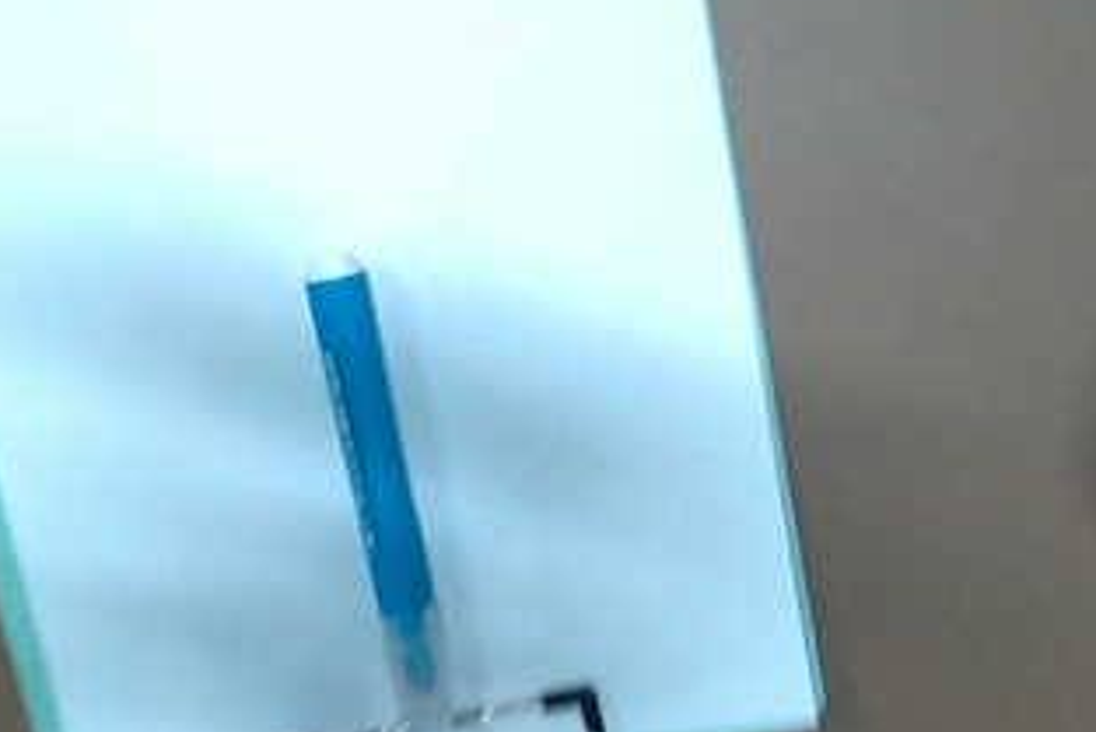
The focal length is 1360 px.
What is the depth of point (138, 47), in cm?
35.1
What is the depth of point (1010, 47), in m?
0.345
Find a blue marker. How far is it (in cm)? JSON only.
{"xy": [337, 288], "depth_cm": 35.1}
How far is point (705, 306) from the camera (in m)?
0.359
